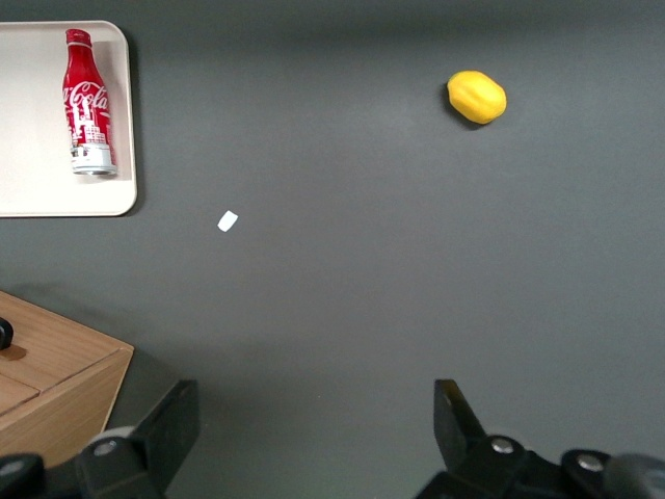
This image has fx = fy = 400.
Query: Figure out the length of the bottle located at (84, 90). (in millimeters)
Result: 189
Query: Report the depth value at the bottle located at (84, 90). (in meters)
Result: 0.523
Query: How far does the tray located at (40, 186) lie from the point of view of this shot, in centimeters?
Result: 58.1
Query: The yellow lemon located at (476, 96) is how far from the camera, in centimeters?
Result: 51.1
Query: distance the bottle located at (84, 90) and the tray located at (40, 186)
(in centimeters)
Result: 16.6
